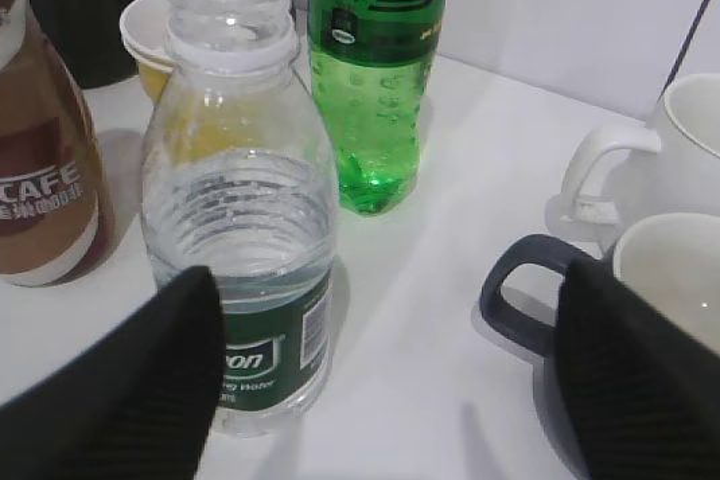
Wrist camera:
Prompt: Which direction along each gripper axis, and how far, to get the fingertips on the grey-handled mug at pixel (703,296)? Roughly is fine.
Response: Right by 11 centimeters; down by 7 centimeters; forward by 10 centimeters

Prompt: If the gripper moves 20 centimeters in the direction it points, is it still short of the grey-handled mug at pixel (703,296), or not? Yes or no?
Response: No

